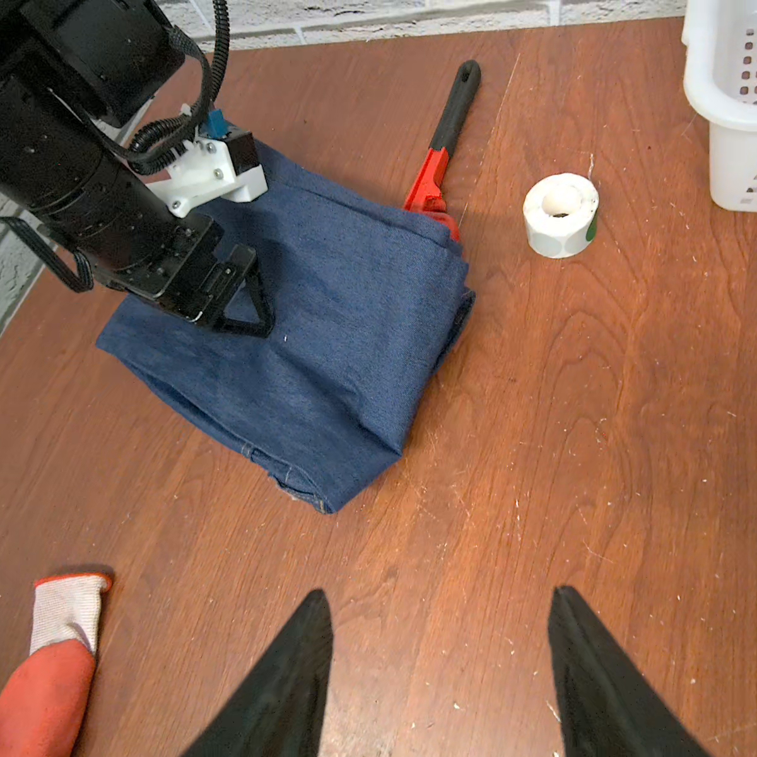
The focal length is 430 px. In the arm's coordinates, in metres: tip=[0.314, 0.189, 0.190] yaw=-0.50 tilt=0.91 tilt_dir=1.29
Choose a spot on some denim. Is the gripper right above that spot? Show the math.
Denim: pixel (306, 398)
Where the gripper would land: (521, 583)
Offset right in the image: about -0.140 m
Offset up in the image: about 0.114 m
Image right, in the arm's axes = (cos(yaw), sin(yaw)) = (cos(-0.50), sin(-0.50)) = (0.878, -0.479)
Image up, in the arm's axes = (-sin(yaw), cos(yaw)) = (0.479, 0.878)
Move = offset right * image right + offset up * image up = -0.140 * (0.878, -0.479) + 0.114 * (0.479, 0.878) = (-0.068, 0.167) m
Goal = tip + move = (0.314, 0.189) + (-0.068, 0.167) = (0.246, 0.356) m
Length of the move = sqrt((-0.068)^2 + 0.167^2) = 0.180 m
Lined up (within 0.02 m)? 0.180 >= 0.02, so no
